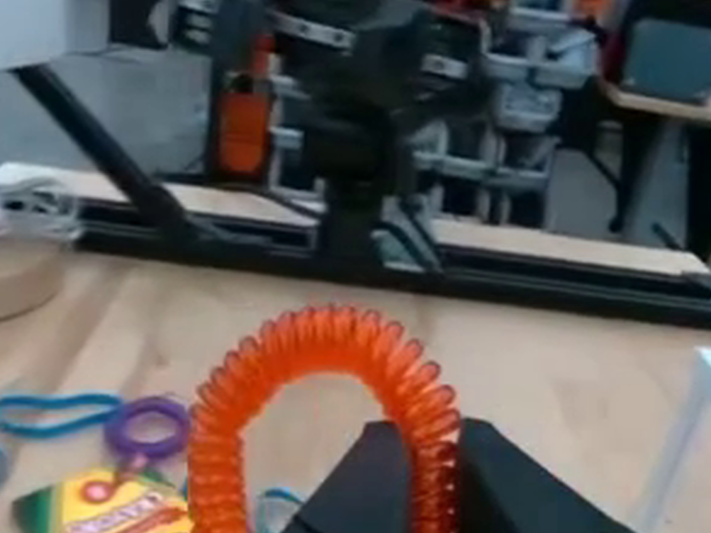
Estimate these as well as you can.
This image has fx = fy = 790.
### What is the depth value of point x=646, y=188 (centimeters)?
That's 261.2 centimeters.

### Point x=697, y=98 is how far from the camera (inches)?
Somewhere near 84.3 inches.

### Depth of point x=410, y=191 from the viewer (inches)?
Depth: 26.3 inches.

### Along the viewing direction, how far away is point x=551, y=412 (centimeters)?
It's about 53.7 centimeters away.

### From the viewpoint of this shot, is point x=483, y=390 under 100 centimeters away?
yes

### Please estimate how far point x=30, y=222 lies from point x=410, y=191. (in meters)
approx 0.301 meters

